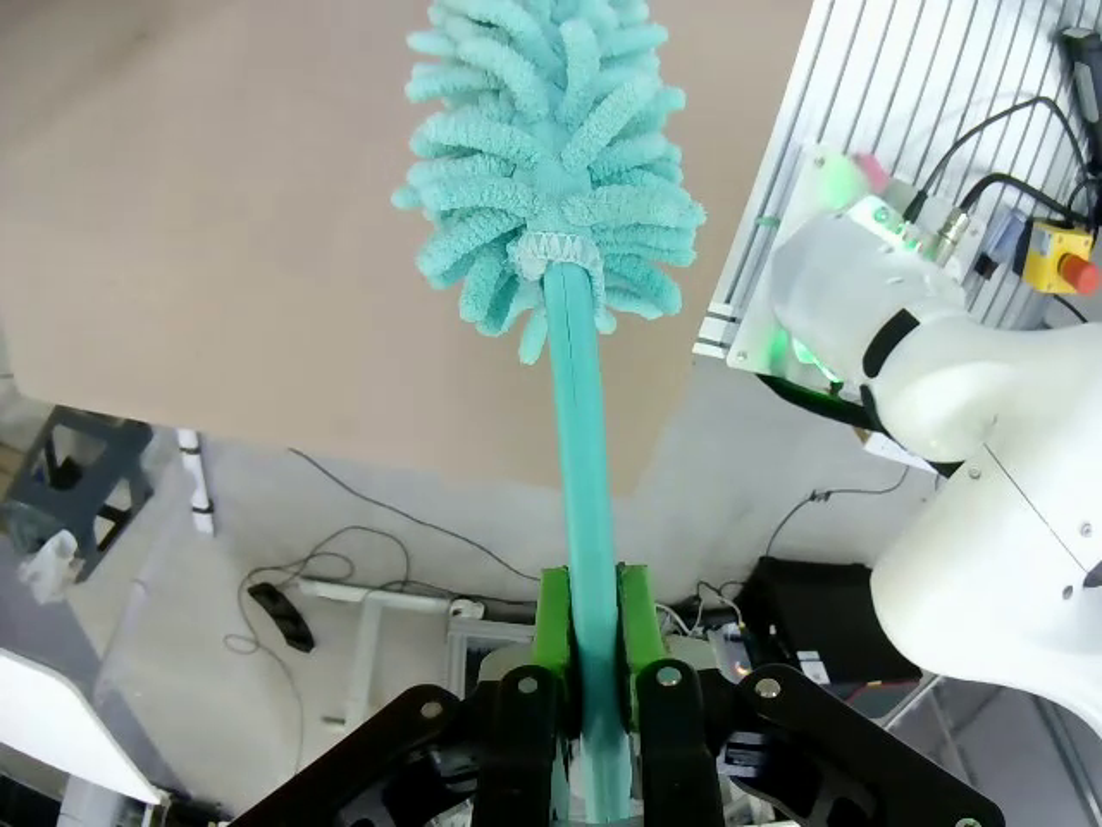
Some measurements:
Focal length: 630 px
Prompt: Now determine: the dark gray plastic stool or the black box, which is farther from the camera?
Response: The black box

